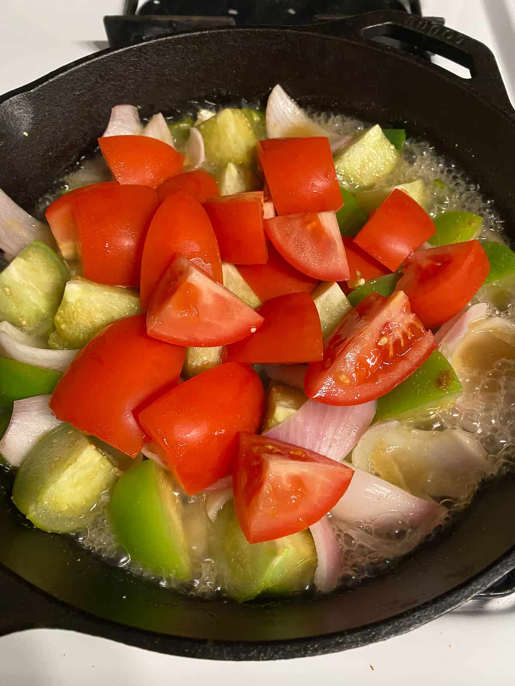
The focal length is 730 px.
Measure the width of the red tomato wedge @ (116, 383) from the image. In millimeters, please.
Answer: 49 millimeters
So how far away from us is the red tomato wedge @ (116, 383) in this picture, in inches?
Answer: 12.0 inches
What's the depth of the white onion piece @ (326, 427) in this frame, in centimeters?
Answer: 31.7 centimeters
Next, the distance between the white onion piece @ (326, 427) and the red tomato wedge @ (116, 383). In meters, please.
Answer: 0.092 meters
